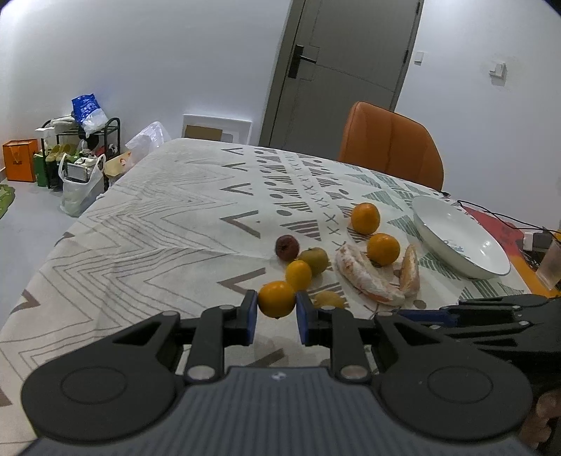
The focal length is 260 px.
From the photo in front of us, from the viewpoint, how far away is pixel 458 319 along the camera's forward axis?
15.5 cm

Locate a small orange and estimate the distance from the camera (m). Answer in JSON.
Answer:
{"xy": [277, 299], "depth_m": 0.140}

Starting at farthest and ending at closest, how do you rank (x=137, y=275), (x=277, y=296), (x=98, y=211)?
1. (x=98, y=211)
2. (x=137, y=275)
3. (x=277, y=296)

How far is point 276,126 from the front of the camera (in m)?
1.612

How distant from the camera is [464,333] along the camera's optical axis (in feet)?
0.370

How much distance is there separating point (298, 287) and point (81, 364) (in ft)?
0.589

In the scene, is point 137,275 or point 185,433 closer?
point 185,433

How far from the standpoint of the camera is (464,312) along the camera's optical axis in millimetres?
155

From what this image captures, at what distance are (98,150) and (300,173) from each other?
165.0 cm

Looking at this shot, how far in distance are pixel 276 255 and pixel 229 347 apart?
0.112 m

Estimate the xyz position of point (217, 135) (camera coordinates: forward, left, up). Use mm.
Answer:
(1560, 389, 635)

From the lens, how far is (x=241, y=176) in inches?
14.97

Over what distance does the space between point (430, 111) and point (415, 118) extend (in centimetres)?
15.2

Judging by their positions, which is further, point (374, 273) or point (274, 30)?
point (274, 30)

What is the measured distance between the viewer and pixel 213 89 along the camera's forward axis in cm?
142.4

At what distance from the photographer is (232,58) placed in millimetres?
1322

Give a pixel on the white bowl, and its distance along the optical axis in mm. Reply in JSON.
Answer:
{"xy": [459, 242], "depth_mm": 374}

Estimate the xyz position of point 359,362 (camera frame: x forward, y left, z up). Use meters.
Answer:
(0.063, -0.022, -0.035)

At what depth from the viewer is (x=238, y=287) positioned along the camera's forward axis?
20.8cm

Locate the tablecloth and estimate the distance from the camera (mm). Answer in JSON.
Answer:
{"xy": [158, 225], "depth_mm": 244}
